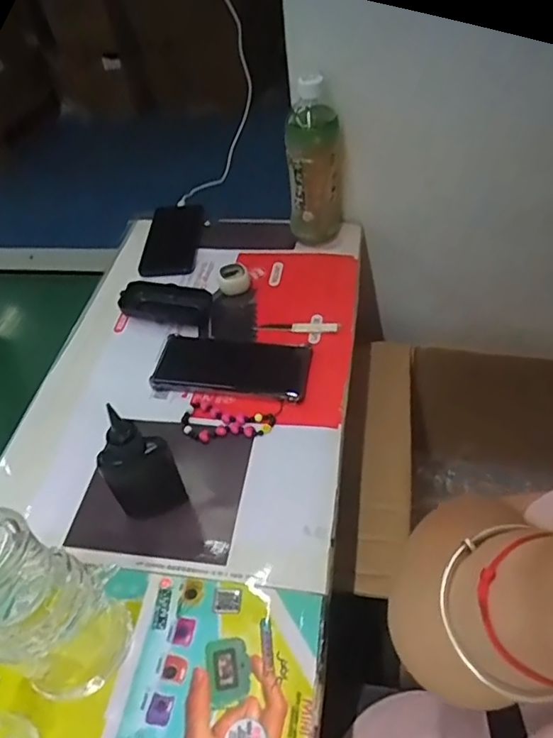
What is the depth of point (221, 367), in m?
0.596
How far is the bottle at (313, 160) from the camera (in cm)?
68.9
